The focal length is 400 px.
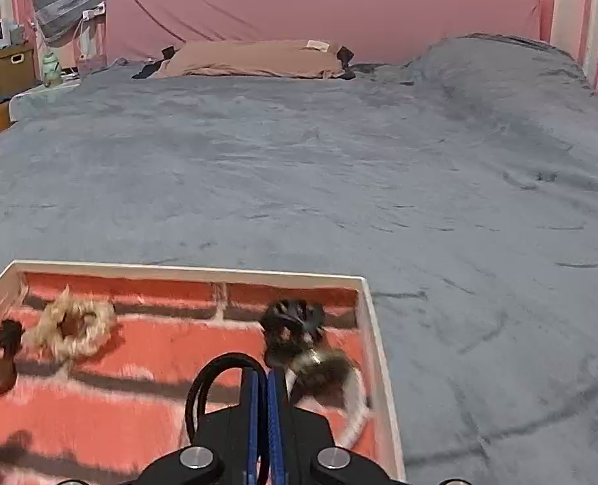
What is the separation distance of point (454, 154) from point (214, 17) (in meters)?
1.307

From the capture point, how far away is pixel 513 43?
1.329 meters

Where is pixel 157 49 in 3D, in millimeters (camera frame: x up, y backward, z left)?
(882, -1578, 605)

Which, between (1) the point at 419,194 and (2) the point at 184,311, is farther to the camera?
(1) the point at 419,194

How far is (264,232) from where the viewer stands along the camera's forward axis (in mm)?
443

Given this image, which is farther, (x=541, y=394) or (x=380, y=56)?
(x=380, y=56)

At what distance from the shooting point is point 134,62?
5.107 ft

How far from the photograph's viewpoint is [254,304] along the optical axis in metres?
0.339

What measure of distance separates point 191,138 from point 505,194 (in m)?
0.551

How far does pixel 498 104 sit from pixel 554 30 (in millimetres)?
1081

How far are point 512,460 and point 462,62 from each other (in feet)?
4.439

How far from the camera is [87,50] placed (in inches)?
66.33

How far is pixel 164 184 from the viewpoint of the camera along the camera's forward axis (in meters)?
0.541

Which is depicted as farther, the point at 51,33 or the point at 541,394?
the point at 51,33

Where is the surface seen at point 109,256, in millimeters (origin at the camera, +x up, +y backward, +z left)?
(-12, -393, 200)

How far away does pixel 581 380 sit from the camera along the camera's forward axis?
0.891ft

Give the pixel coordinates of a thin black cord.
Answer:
[207, 381]

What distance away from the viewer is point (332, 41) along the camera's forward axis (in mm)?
1557
